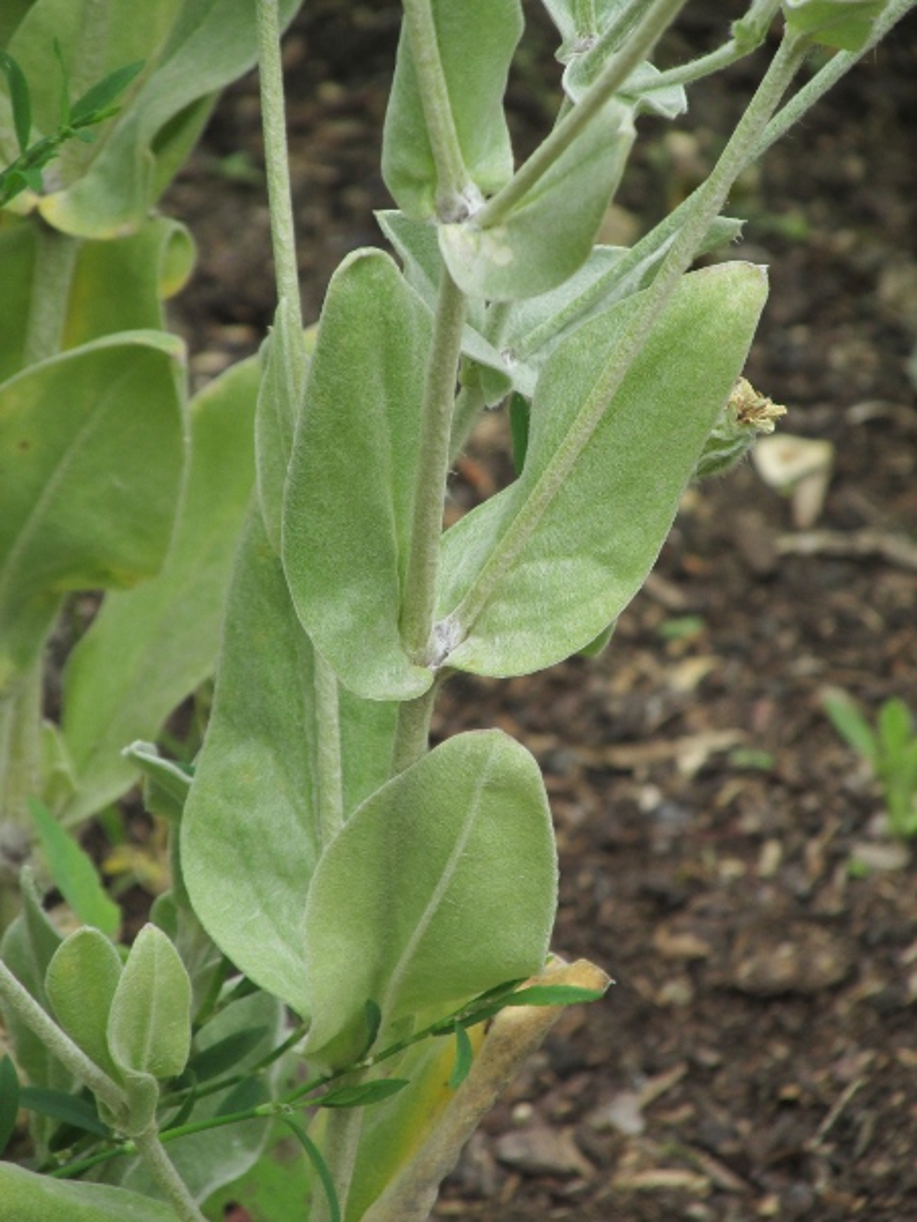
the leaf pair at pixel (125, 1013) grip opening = 2.0 centimeters
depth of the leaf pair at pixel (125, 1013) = 38.2 centimeters
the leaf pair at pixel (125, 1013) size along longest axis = 3.0 centimeters
